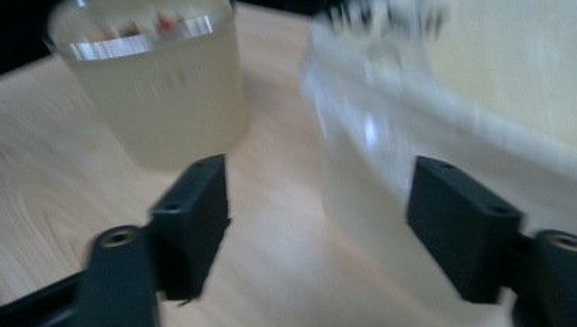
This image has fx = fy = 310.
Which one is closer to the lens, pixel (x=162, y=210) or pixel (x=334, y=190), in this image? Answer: pixel (x=162, y=210)
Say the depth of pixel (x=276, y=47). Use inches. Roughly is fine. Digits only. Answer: 18
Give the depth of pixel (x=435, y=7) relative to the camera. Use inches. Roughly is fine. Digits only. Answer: 9
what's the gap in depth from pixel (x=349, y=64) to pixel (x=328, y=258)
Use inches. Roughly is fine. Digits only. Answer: 3
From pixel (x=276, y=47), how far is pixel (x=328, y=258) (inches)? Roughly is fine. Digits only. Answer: 14
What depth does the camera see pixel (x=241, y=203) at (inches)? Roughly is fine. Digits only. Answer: 11
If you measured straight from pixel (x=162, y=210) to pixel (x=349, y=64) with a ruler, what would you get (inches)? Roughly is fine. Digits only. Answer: 4
